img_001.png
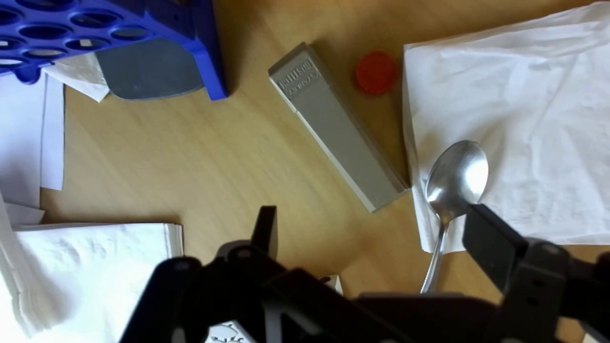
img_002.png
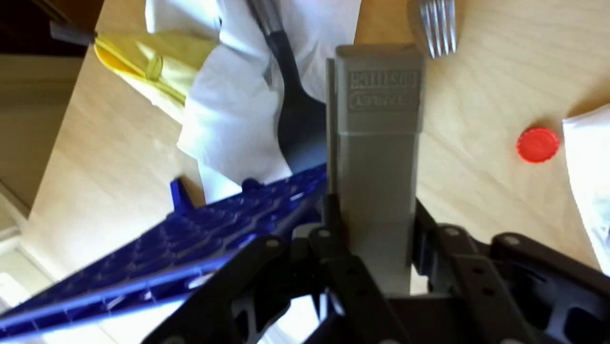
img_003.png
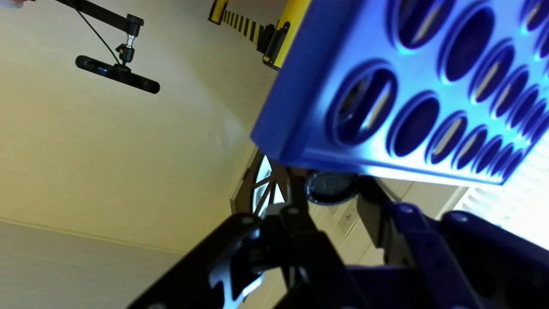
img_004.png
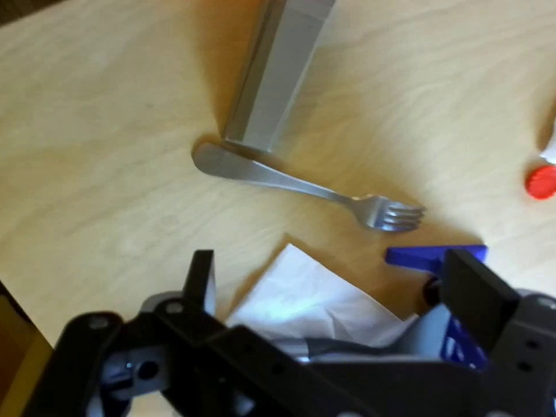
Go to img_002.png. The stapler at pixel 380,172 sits 0.13 metres from the camera.
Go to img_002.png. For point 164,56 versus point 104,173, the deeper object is point 104,173.
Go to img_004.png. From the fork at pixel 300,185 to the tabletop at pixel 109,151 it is 0.15 metres.
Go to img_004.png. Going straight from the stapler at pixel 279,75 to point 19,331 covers 1.35 metres.
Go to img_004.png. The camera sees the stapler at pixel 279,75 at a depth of 0.27 metres.
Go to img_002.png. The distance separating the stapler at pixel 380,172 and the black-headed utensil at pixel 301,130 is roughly 0.24 metres.
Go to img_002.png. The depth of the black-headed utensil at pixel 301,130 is 0.36 metres.
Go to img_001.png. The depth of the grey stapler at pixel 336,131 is 0.24 metres.
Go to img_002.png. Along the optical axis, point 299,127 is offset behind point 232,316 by 0.27 metres.
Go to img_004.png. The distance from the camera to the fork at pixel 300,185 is 0.35 metres.
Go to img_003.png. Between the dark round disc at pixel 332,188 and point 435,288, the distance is 0.09 metres.
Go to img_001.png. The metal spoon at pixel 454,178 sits 0.25 metres from the camera.
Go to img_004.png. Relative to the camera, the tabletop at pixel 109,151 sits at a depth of 0.32 metres.
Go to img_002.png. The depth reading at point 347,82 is 0.12 metres.
